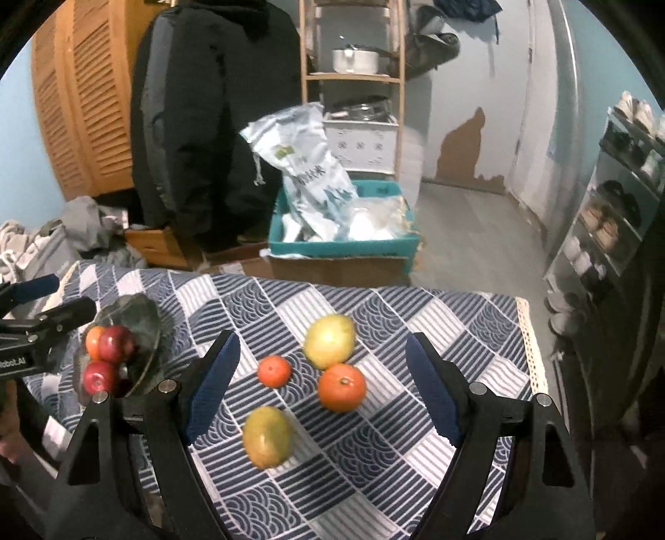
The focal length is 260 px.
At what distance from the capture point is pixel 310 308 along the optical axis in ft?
1.332

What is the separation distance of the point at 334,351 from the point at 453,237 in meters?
1.074

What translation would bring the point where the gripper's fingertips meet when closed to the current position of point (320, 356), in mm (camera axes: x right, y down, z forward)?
(-2, 77, 190)

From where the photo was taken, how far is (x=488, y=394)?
66mm

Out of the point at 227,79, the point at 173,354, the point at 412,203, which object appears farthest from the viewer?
the point at 412,203

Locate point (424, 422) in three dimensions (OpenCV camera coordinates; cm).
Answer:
(13.7, 20.5, 27.9)

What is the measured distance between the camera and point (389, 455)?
25.1 cm

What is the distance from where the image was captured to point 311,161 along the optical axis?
616 mm

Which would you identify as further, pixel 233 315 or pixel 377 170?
pixel 377 170

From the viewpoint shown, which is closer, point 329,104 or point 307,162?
point 307,162

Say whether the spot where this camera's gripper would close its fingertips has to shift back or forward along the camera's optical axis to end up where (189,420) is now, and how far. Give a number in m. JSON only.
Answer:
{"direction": "back", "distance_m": 0.069}

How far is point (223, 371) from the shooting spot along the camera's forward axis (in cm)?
9.3

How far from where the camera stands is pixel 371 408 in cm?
30.3

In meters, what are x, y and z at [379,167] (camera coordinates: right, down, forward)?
(0.179, -0.313, 0.732)

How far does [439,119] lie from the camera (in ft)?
4.033

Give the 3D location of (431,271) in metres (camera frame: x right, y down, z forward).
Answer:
(0.456, 0.013, 0.996)

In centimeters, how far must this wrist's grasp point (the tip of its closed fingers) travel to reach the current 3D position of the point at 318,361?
20.8

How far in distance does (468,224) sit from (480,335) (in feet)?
3.529

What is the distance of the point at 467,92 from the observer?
105.4cm

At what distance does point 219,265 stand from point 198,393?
833 millimetres

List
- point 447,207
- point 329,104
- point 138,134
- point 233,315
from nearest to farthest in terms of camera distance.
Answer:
point 233,315
point 138,134
point 329,104
point 447,207

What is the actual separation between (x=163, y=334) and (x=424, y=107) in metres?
1.144

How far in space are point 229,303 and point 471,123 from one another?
1632mm

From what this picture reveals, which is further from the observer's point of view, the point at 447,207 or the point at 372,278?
the point at 447,207

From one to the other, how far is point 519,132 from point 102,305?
85.21 inches

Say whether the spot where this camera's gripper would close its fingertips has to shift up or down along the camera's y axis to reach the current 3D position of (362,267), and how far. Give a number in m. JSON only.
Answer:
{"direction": "up", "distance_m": 0.039}

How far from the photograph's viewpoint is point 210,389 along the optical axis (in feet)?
0.261
